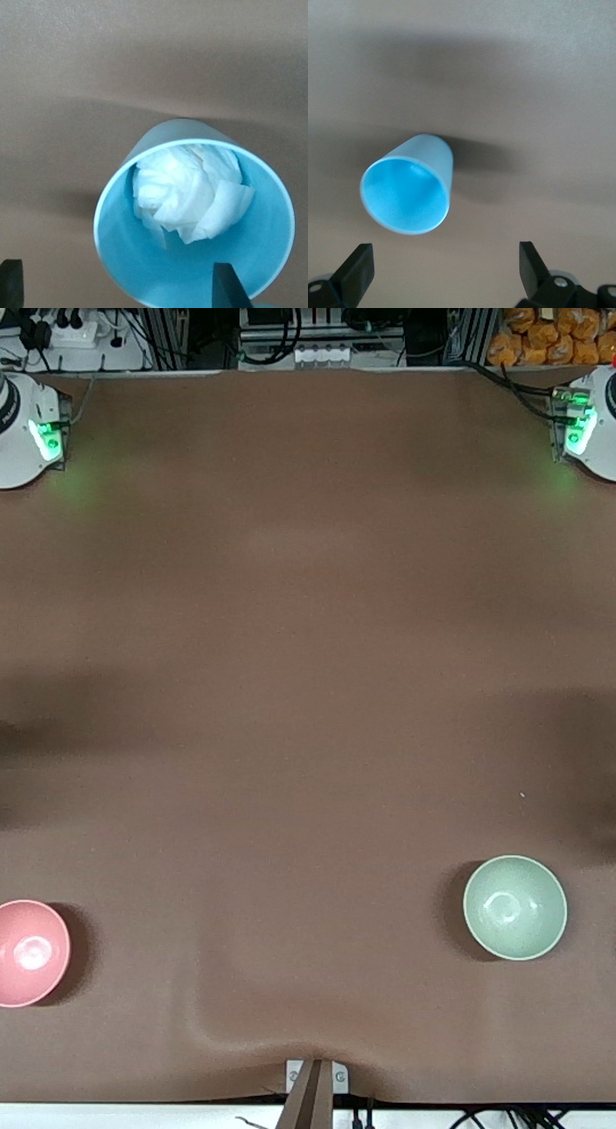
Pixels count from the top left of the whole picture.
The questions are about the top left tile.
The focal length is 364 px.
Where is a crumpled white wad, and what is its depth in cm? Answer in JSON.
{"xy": [192, 191], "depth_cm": 17.1}
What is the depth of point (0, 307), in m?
0.129
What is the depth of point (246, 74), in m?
0.203
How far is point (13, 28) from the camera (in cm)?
20.1
